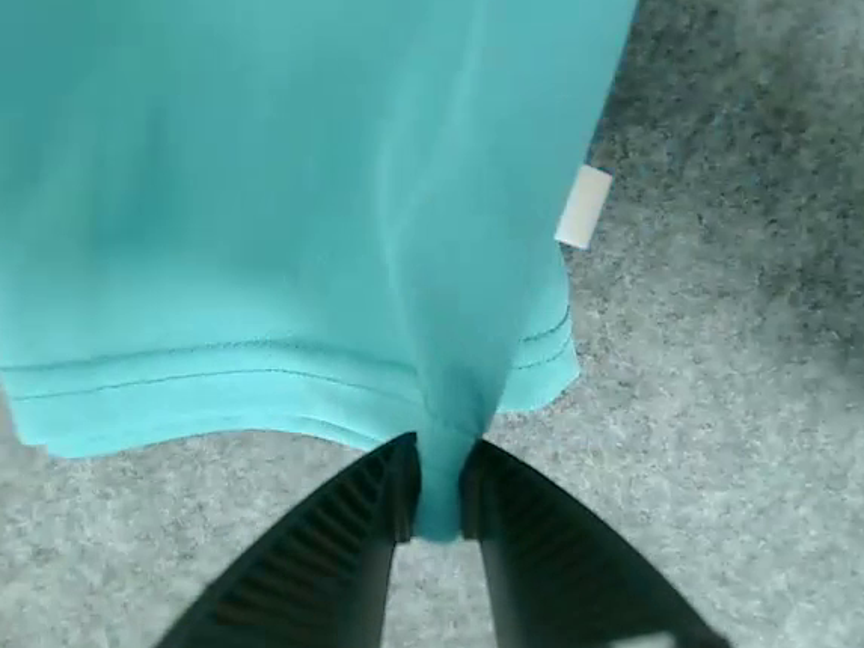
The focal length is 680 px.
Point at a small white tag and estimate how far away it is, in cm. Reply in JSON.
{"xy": [584, 207], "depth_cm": 16.9}
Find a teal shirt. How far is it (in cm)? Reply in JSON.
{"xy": [273, 172], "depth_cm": 14.6}
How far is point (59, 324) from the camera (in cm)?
15.1
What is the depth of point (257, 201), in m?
0.148
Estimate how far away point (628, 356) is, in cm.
18.8
